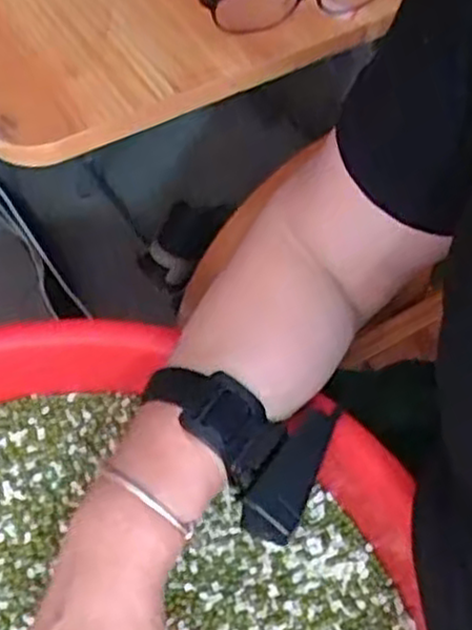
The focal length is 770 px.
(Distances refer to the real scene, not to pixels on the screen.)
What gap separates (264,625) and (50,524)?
0.148 m

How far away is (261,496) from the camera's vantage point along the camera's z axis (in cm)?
39.4

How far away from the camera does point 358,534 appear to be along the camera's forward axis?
45.4 centimetres

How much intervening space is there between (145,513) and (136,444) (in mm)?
42

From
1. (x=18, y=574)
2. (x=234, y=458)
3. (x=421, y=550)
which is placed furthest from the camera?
(x=18, y=574)

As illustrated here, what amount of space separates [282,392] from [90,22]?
0.938 feet

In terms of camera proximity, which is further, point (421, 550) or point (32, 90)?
point (32, 90)

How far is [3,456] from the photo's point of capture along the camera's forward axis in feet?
1.698

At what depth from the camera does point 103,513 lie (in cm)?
36.5

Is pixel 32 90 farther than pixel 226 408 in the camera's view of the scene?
Yes

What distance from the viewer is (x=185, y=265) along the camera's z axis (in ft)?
3.584

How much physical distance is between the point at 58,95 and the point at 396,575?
350 mm

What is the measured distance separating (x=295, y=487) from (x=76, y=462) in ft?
0.563

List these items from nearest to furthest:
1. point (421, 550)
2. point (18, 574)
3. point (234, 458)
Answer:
point (421, 550) < point (234, 458) < point (18, 574)

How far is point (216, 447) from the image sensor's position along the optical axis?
387 millimetres

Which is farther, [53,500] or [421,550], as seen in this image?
[53,500]

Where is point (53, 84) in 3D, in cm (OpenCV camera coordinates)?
(-11.3, -14.2, 48.5)

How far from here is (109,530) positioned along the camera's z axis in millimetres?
359

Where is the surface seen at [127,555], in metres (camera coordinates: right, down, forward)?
(-0.050, 0.112, 0.356)

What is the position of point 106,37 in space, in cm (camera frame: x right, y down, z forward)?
(-8.4, -18.1, 51.3)

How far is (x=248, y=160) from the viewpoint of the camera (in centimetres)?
111.1

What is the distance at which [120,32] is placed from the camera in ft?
1.694

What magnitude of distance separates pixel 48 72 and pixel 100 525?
0.289m
